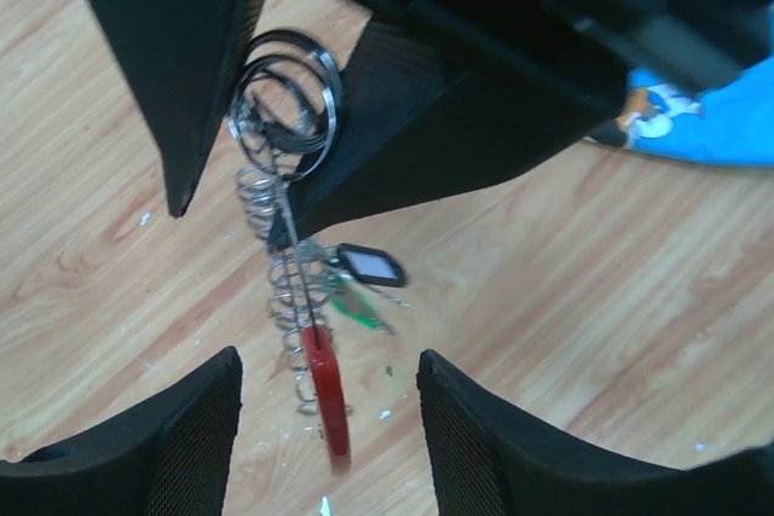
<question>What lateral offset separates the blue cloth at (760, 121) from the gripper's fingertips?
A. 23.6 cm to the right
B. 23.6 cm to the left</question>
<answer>A</answer>
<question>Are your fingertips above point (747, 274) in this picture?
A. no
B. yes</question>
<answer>A</answer>
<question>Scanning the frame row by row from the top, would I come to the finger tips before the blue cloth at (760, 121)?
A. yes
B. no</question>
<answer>B</answer>
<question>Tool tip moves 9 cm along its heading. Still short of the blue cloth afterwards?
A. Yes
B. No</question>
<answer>A</answer>
